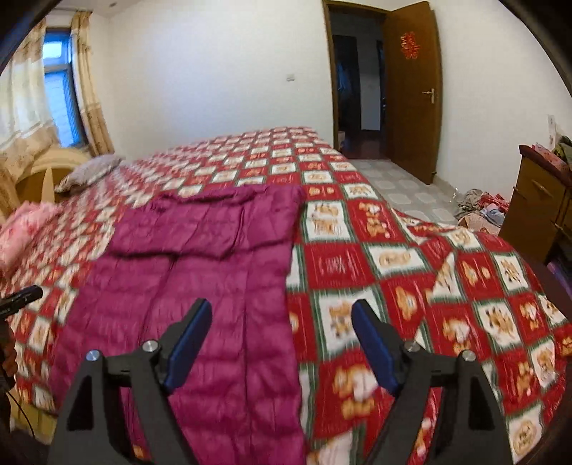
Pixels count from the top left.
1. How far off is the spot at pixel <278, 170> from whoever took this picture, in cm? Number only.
66.4
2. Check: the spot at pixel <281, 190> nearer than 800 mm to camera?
yep
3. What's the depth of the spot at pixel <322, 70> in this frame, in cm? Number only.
176.4
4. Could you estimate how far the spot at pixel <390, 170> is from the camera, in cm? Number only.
217.8
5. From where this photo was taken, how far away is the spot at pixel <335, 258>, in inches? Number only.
12.8
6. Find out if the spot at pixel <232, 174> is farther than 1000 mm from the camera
nope
